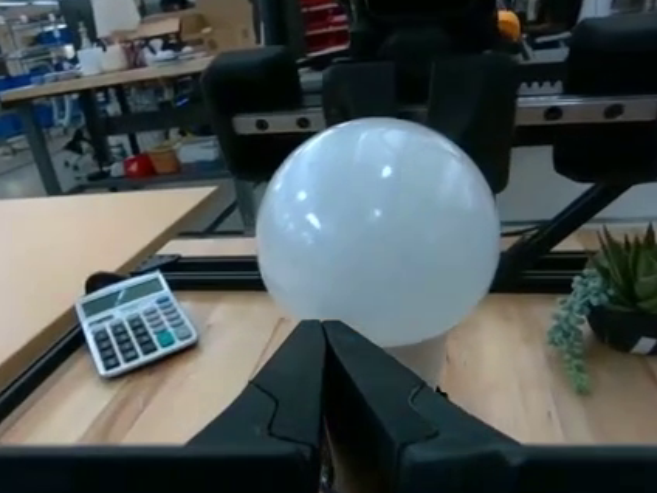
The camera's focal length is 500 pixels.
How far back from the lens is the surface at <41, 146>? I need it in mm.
approx. 2757 millimeters
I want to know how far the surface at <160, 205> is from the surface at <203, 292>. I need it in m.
approx. 0.485 meters
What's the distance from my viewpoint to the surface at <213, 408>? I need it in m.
approx. 0.480 meters
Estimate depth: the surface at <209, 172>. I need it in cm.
approx. 289.0 centimeters
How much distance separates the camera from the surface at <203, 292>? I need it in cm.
approx. 71.1 centimeters
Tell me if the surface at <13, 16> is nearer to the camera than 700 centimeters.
yes
